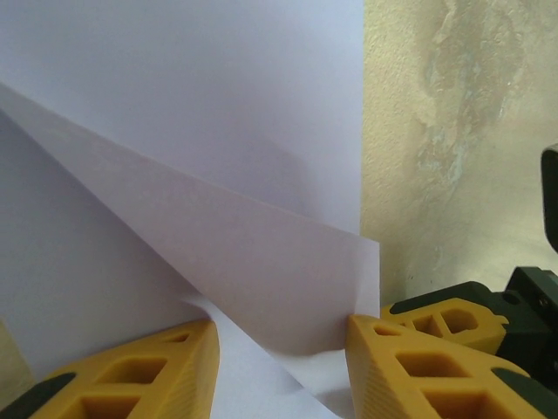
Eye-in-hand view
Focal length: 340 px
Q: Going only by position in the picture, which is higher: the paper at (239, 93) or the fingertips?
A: The paper at (239, 93).
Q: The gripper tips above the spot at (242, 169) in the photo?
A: No.
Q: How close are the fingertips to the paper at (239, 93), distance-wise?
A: About 2.5 in.
